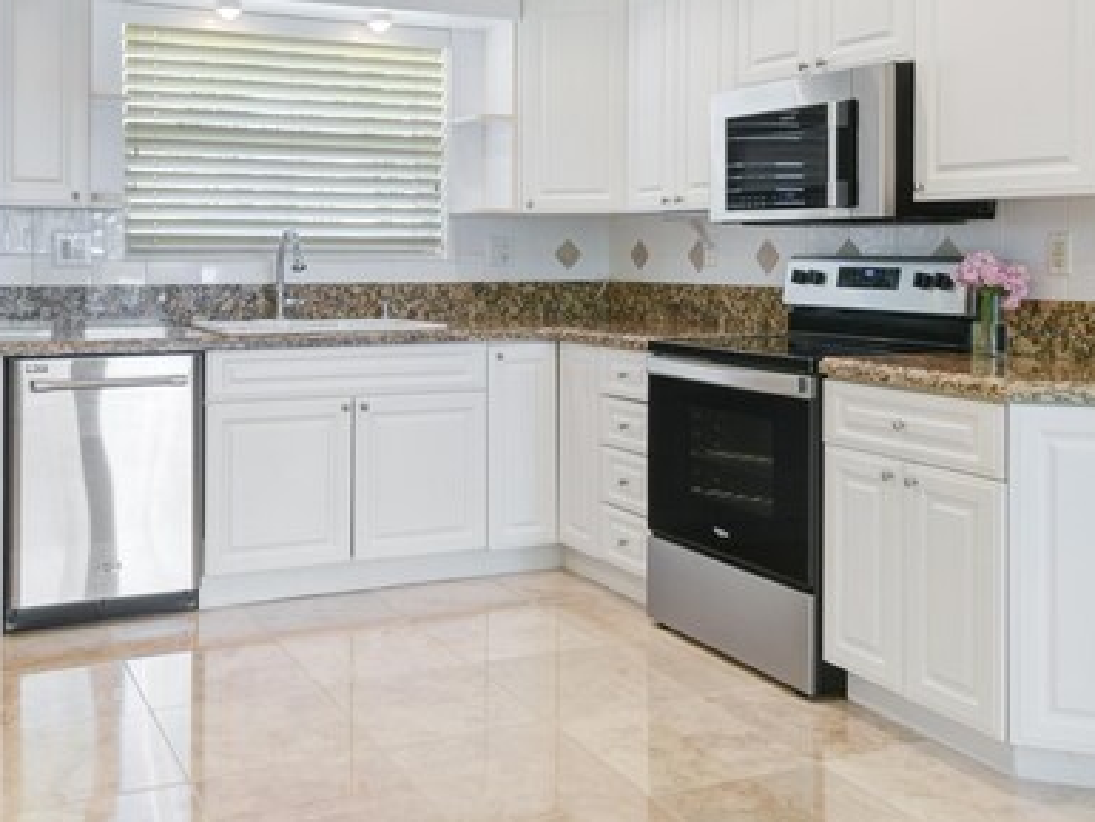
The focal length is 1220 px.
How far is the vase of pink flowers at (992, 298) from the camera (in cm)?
326.6
